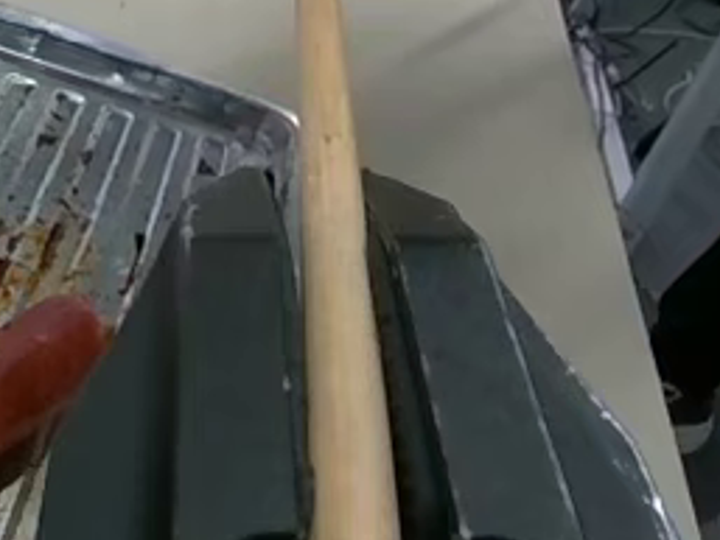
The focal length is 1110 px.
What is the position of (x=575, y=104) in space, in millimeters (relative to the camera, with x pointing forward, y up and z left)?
(363, 54, -69)

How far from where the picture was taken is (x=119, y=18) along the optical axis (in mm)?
312

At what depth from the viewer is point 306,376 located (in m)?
0.069

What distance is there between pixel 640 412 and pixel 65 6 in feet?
0.616

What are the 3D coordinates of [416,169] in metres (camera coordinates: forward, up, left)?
(0.303, 0.028, -0.015)

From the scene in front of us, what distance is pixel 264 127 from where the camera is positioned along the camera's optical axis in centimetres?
28.7

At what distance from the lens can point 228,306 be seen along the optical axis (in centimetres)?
7.0

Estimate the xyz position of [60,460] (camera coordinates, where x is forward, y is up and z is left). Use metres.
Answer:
(0.064, -0.011, 0.017)

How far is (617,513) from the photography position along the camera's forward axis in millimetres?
66

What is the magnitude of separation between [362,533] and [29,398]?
13.4 cm

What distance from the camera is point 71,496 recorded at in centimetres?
6.2

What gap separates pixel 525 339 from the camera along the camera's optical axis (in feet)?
0.240

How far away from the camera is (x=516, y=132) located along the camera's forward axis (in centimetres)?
33.9

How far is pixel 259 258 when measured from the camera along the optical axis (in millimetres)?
74

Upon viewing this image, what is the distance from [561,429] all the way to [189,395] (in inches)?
0.86
